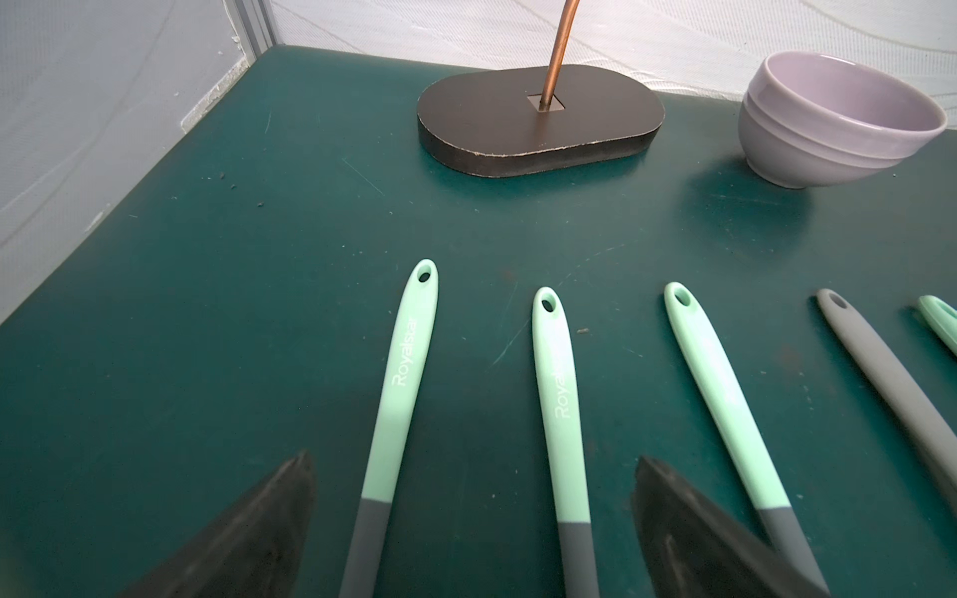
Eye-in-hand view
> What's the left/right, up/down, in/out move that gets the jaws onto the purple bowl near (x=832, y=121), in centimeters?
Right 22.7 centimetres, then up 8.2 centimetres, then forward 17.1 centimetres
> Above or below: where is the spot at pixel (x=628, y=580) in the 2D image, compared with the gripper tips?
Below
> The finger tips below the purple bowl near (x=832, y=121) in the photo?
Yes
